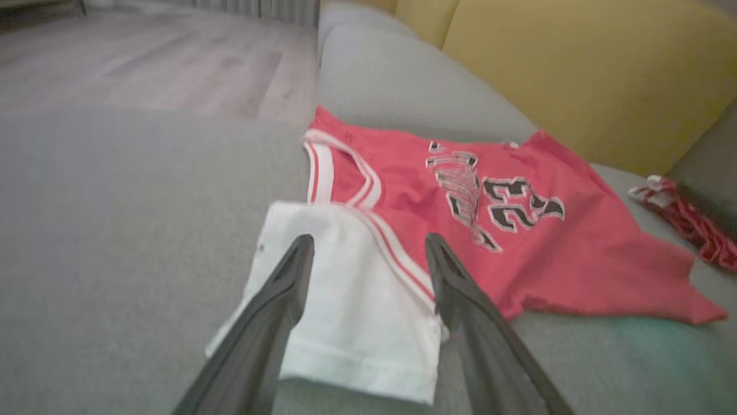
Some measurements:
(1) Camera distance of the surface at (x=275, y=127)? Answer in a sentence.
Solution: Relative to the camera, the surface at (x=275, y=127) sits at a depth of 354 mm.
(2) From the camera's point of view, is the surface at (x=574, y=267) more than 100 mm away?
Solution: yep
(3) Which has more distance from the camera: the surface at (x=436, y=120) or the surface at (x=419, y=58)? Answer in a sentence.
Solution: Between the surface at (x=419, y=58) and the surface at (x=436, y=120), the more distant from the lens is the surface at (x=419, y=58).
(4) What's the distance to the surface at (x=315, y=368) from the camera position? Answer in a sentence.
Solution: The distance between the lens and the surface at (x=315, y=368) is 142 mm.
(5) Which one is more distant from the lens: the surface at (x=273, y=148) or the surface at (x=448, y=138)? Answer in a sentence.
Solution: Seen from the camera, of the surface at (x=273, y=148) and the surface at (x=448, y=138) the further one is the surface at (x=448, y=138).
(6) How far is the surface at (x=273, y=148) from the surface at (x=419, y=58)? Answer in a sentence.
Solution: The distance of the surface at (x=273, y=148) from the surface at (x=419, y=58) is about 812 mm.
